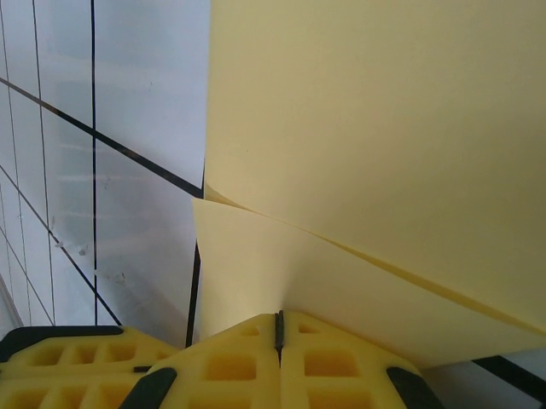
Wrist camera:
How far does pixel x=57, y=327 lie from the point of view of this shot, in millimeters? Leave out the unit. 129
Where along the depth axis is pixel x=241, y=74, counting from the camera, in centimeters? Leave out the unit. 9
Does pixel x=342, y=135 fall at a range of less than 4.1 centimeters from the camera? nope
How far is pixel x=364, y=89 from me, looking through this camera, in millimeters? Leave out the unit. 70
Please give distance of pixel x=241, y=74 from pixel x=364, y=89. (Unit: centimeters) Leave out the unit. 4
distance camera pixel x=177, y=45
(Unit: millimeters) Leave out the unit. 114
